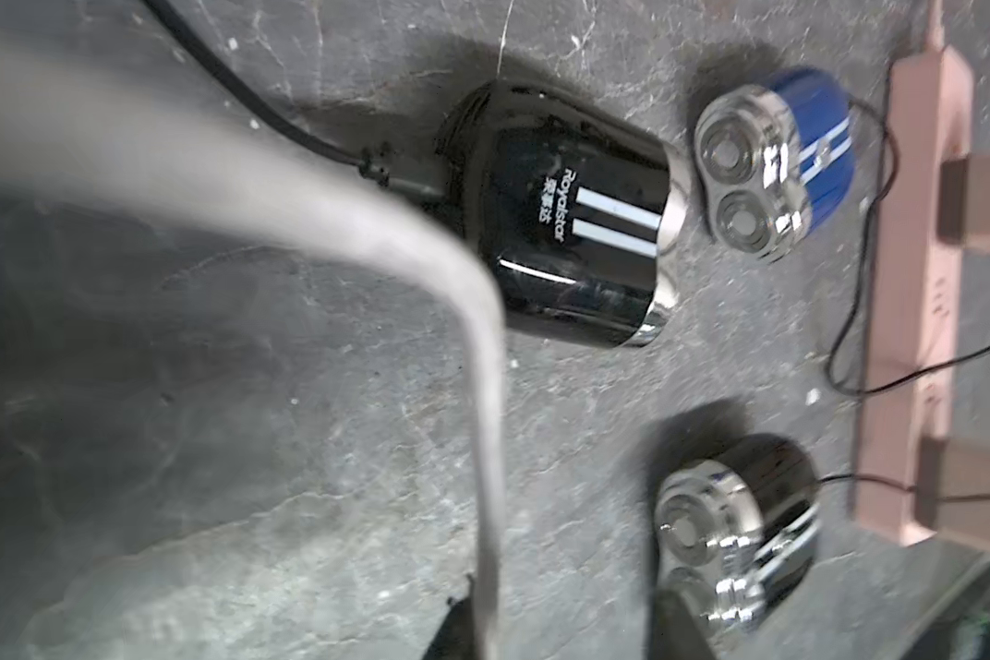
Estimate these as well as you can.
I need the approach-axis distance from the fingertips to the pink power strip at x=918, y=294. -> Roughly 20.3 cm
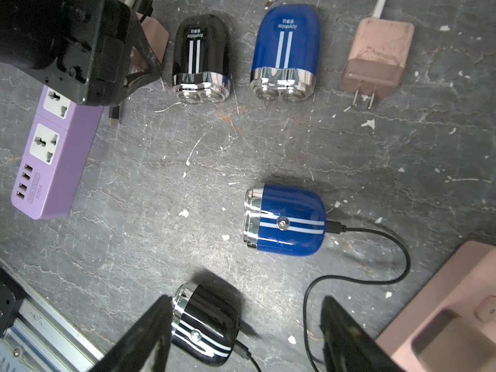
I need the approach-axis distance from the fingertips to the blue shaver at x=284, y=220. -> Roughly 7.9 cm
